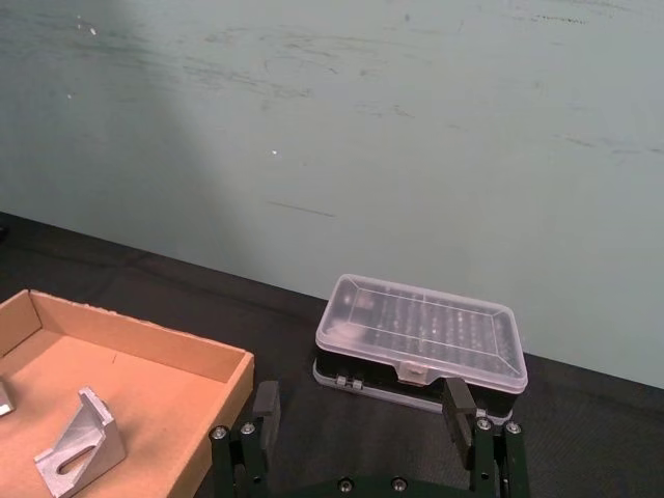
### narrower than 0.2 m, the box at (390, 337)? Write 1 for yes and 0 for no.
1

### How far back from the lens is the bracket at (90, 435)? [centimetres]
25.9

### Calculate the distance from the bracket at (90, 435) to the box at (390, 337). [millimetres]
213

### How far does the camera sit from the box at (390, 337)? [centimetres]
31.3

